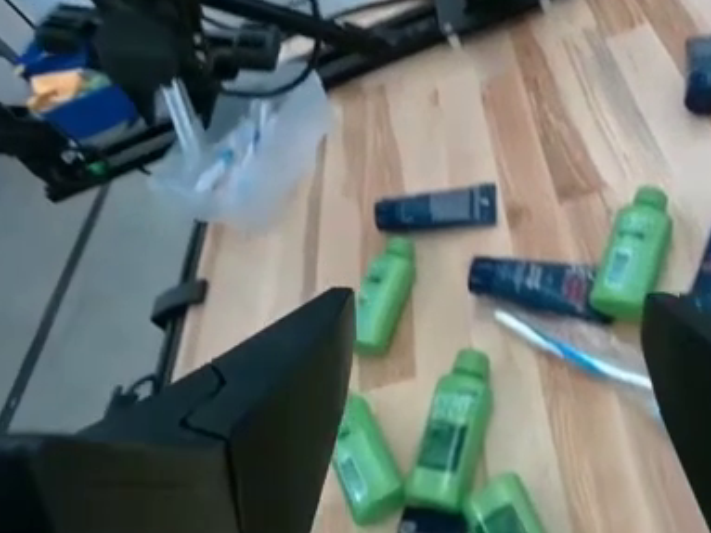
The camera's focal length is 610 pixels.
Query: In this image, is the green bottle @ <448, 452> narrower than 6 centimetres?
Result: Yes
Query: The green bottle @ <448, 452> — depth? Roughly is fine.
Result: Approx. 36 centimetres
